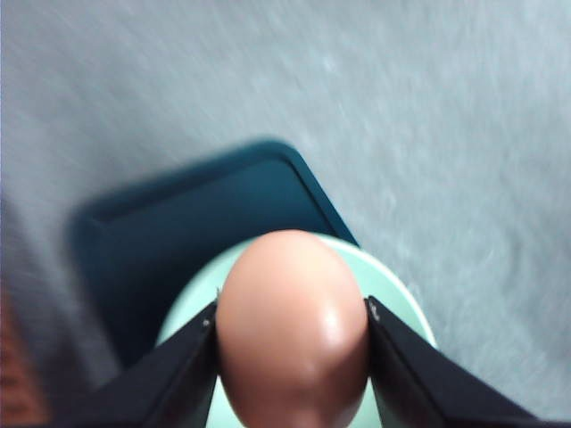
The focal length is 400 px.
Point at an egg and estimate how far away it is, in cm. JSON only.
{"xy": [292, 334], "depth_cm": 9.8}
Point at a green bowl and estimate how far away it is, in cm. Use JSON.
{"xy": [377, 281], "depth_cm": 22.2}
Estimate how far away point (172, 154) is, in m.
0.291
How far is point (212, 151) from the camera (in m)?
0.300
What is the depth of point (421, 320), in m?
0.211
